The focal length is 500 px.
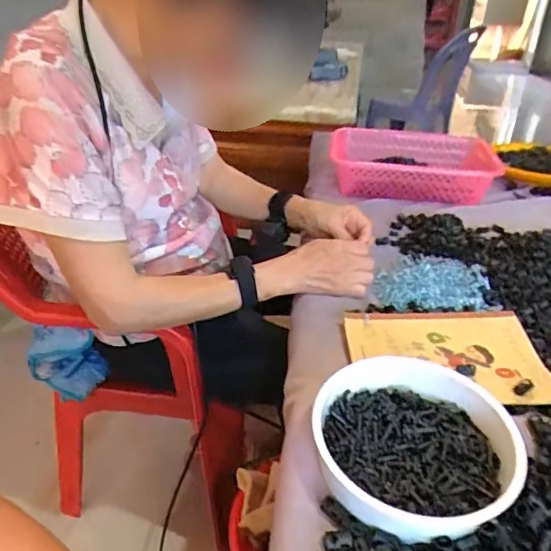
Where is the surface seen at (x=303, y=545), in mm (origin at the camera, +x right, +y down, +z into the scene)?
(21, 198, 369)

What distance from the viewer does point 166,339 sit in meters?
0.639

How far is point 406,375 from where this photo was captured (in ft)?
1.548

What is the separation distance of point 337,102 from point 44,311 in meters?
1.247

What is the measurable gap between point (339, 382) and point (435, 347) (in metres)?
0.164

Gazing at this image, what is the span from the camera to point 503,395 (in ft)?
1.666

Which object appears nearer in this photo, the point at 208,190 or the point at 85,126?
the point at 85,126

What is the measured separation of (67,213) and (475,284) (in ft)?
1.635

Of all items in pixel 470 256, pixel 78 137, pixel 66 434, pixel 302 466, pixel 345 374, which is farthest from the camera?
pixel 66 434

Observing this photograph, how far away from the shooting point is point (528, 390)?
0.509 metres

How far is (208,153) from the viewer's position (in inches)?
33.13

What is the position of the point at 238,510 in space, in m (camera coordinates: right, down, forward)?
(-0.044, 0.280, 0.599)

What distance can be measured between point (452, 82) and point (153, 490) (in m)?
1.911

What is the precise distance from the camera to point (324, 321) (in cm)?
62.1

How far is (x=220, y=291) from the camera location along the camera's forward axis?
62.1 centimetres

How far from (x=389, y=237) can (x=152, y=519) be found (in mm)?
697

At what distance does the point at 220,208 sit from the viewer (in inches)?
35.95

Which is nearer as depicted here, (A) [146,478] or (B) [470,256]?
(B) [470,256]

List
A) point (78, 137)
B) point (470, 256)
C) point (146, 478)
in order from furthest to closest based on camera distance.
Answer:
point (146, 478) > point (470, 256) > point (78, 137)

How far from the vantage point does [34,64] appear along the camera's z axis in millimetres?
519

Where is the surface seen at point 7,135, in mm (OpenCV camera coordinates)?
(-282, -147, 529)

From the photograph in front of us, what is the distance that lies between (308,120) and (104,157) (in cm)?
109.4

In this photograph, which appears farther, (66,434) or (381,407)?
(66,434)
